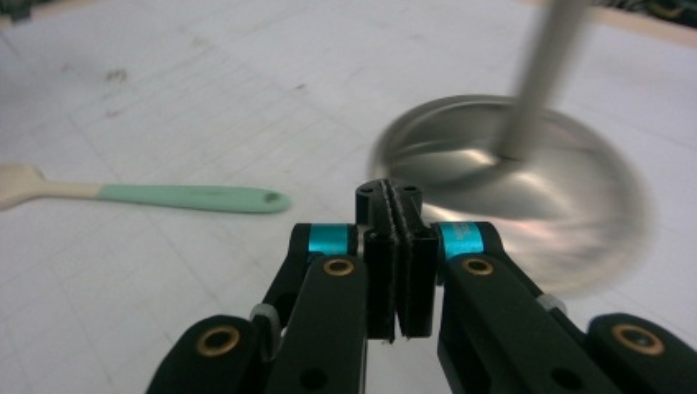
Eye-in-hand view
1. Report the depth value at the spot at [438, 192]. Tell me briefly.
Approximately 19.1 centimeters.
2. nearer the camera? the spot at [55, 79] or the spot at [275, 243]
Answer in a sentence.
The spot at [275, 243] is in front.
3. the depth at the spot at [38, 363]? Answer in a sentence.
It's roughly 14.6 centimeters from the lens.
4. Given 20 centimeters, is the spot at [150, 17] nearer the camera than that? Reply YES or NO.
NO
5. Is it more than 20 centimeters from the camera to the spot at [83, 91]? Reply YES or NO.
YES
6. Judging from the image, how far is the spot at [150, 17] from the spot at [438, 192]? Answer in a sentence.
The distance is about 35.4 centimeters.
